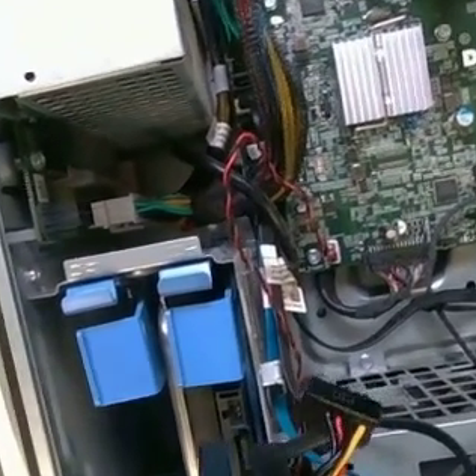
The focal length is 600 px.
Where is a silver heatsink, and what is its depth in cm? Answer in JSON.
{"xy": [383, 67], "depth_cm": 29.6}
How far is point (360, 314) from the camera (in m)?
0.32
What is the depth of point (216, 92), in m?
0.31
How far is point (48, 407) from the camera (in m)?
0.19
